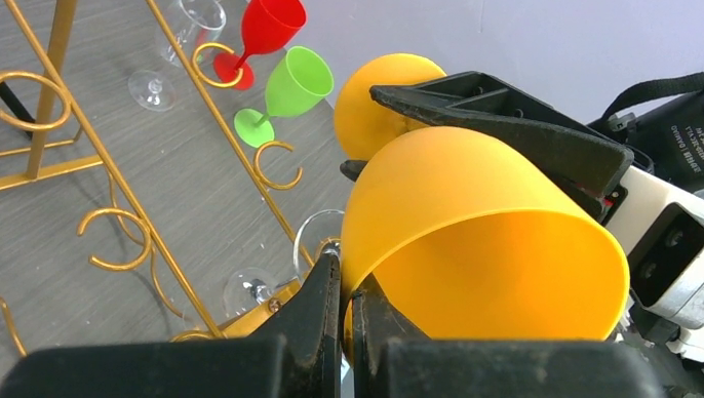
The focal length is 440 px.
Question: Distance from camera: which is greater, the spot at x=330, y=196 or the spot at x=382, y=168?
Answer: The spot at x=330, y=196, by depth.

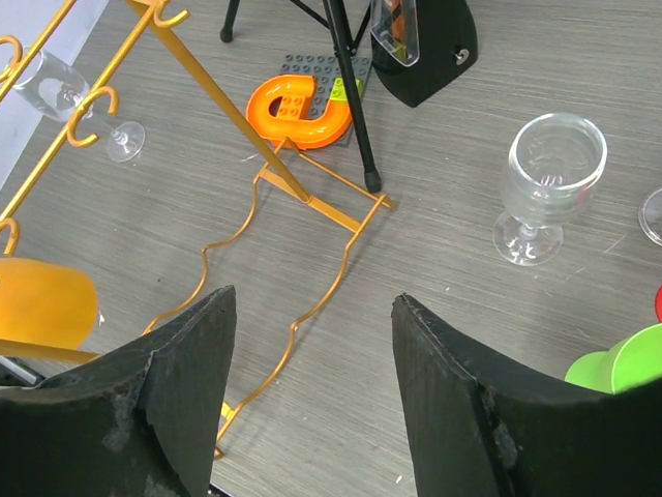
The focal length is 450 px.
Question: Distance from camera: which is greater, the spot at x=548, y=125 or the spot at x=428, y=44?
Answer: The spot at x=428, y=44, by depth.

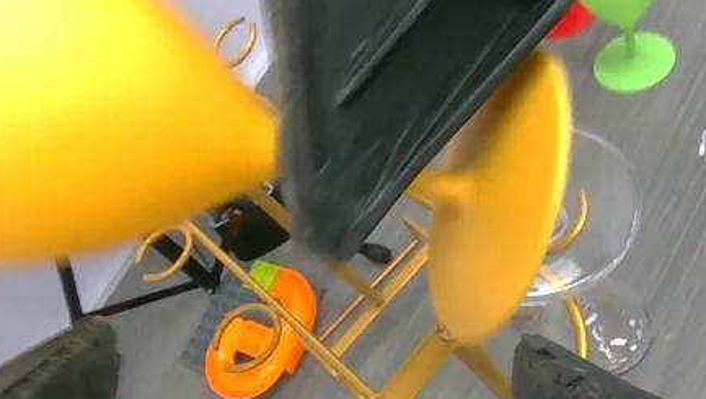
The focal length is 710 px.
Question: Distance from camera: which is greater, the spot at x=116, y=191 or the spot at x=351, y=204?
Answer: The spot at x=351, y=204, by depth.

